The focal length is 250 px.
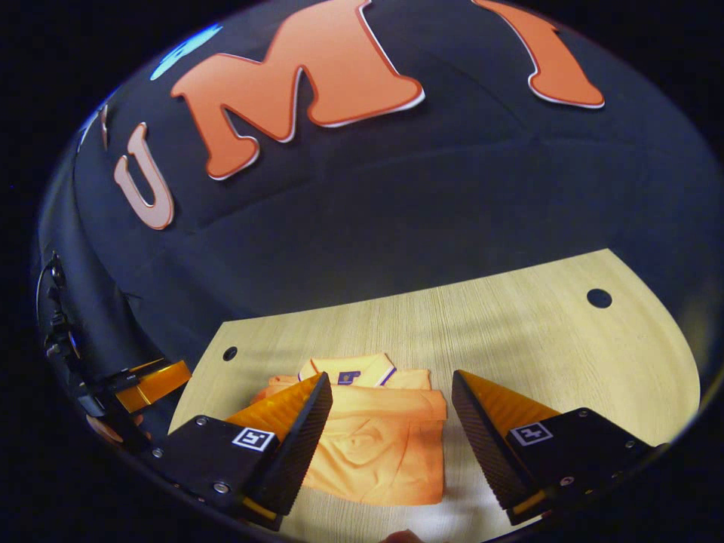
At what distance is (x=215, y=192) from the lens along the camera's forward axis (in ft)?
1.147

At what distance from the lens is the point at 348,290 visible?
49.6 cm

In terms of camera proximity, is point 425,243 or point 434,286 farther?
point 434,286

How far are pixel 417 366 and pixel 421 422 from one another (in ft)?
0.340

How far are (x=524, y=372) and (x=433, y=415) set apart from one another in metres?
0.136

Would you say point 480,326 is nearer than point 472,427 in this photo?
No

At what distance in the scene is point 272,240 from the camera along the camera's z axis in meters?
0.419

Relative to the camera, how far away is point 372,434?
23.5 cm

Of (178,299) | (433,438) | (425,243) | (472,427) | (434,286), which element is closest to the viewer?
(472,427)

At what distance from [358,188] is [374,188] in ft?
0.076

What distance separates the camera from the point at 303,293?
0.517m

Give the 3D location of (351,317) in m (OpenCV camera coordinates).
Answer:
(-0.023, 0.105, 0.485)

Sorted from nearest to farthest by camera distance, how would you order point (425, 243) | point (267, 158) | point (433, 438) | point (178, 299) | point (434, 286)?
1. point (433, 438)
2. point (267, 158)
3. point (425, 243)
4. point (434, 286)
5. point (178, 299)

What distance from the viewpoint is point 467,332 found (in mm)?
346

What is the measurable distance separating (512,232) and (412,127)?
0.847 ft

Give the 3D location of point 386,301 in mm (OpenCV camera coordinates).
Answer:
(50, 69, 491)

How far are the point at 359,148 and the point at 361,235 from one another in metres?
0.162

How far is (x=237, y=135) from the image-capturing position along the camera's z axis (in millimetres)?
272

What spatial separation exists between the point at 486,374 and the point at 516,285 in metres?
0.213

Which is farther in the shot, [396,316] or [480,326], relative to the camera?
[396,316]

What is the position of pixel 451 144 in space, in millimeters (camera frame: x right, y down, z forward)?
(116, -197, 271)

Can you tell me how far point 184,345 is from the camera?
24.21 inches

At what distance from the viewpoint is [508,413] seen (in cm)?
7.4
